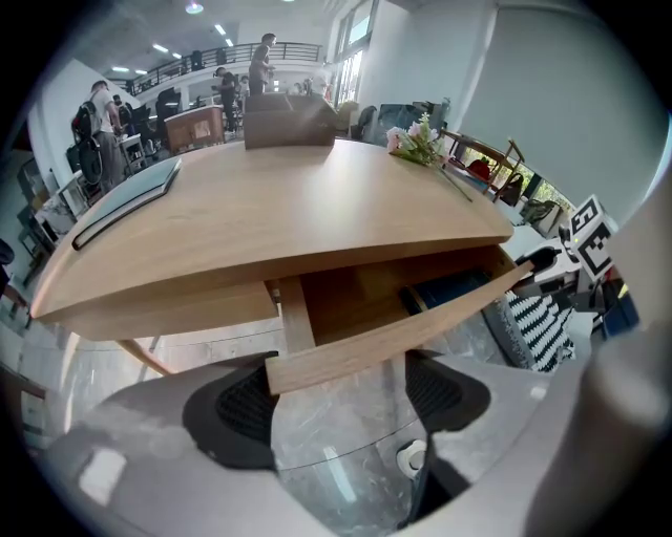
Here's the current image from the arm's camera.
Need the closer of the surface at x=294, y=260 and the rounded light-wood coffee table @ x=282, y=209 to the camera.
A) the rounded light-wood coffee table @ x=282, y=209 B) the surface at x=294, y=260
B)

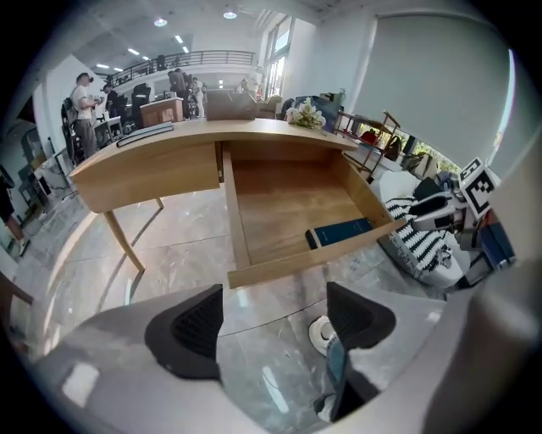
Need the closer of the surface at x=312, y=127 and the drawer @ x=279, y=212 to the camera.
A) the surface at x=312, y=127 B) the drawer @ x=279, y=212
B)

